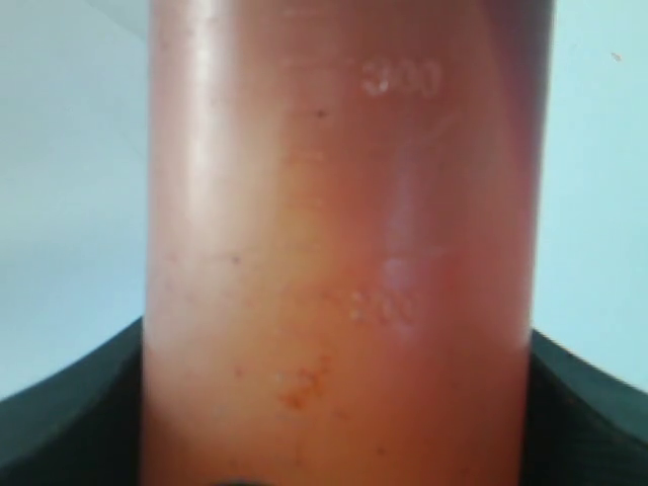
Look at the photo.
Question: Please tell me the depth of the spot at pixel 233,118 as seen from the camera. Use centimetres.
Answer: 7.4 cm

Question: The spot at pixel 400,180 is how far from the camera? Use centimetres.
Answer: 7.3 cm

Question: How far is the spot at pixel 233,118 away from the spot at pixel 400,180? Use centimetres.
Answer: 2.6 cm

Question: For this image, determine the depth of the spot at pixel 167,444. Use centimetres.
Answer: 8.4 cm

Question: What's the camera's distance to the spot at pixel 385,351? Use centimetres.
Answer: 7.4 cm

Question: How far is it from the spot at pixel 414,109 over to the spot at pixel 354,308? Use centimetres.
Answer: 3.0 cm

